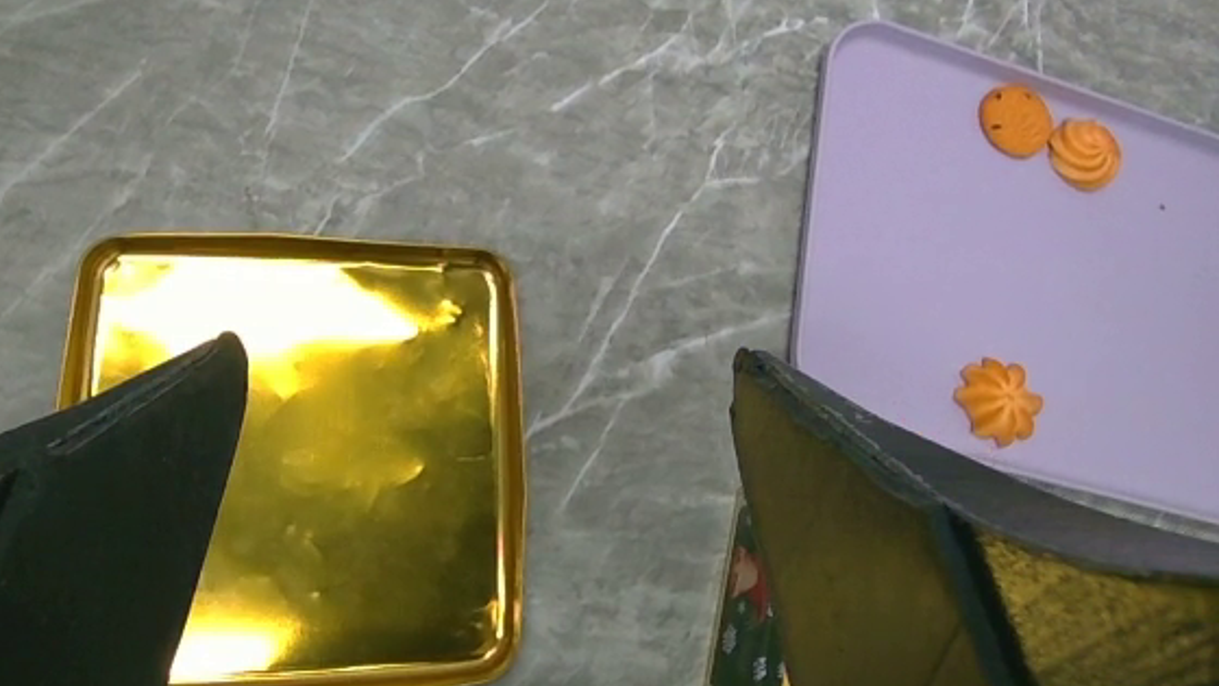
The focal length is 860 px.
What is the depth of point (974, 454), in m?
0.409
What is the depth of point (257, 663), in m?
0.321
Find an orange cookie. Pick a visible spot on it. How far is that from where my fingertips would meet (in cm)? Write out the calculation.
Where the fingertips would meet: at (485, 364), depth ≈ 14.9 cm
Orange cookie: at (1013, 114), depth ≈ 46.1 cm
Ahead = object depth − fingertip depth = 46.1 − 14.9 = 31.2 cm
Right of the fingertips ≈ 27.5 cm
Down from the fingertips ≈ -9.8 cm
Total distance = √(ahead² + right² + down²) = √(31.2² + 27.5² + (-9.8)²) = 42.7 cm
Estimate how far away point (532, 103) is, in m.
0.406
